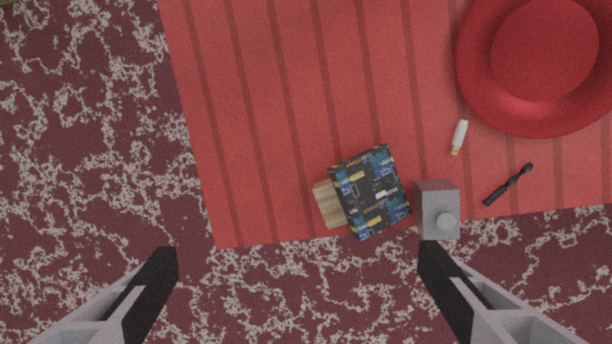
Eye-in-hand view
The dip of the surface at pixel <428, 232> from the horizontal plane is 1 deg.
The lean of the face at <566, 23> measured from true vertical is 90 deg.
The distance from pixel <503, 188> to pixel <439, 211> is 4.4 in.
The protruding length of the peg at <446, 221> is 0.5 in.
